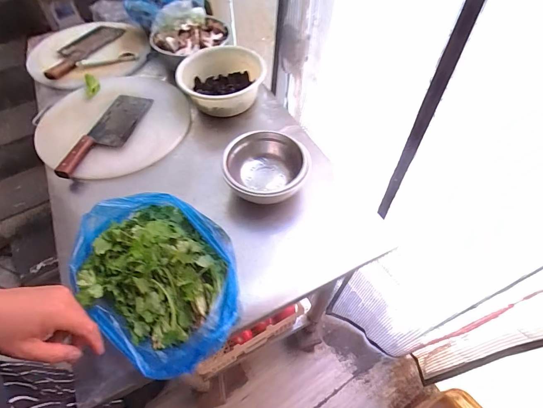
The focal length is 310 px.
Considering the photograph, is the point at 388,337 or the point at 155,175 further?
the point at 388,337

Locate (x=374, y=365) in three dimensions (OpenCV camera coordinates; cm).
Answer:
(42.6, 66.6, 126.9)

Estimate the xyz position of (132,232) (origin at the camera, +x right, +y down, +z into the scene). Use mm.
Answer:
(-234, 48, 518)

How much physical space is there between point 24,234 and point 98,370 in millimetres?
1385

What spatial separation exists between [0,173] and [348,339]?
172.2 cm

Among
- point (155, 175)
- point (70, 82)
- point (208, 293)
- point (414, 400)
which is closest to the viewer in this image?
point (208, 293)

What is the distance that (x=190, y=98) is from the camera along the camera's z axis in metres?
0.74

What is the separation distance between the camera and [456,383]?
1046 millimetres

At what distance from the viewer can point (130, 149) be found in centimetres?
75.0

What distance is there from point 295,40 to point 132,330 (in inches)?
38.39

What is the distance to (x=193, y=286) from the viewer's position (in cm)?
47.2

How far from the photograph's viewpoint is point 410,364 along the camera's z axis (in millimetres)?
1267

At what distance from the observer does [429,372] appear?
3.815ft

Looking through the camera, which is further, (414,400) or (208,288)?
(414,400)

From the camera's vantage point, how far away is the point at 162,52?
0.87 meters

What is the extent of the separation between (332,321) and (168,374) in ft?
3.42

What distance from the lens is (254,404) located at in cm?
118.9

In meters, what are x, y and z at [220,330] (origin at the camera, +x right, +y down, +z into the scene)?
(-0.073, 0.179, 0.436)

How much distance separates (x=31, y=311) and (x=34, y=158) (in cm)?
130.4

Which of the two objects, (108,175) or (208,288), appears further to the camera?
(108,175)

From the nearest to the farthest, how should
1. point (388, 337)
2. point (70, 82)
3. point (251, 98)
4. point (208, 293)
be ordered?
point (208, 293), point (251, 98), point (70, 82), point (388, 337)

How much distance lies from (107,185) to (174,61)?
404 millimetres

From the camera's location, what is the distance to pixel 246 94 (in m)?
0.75
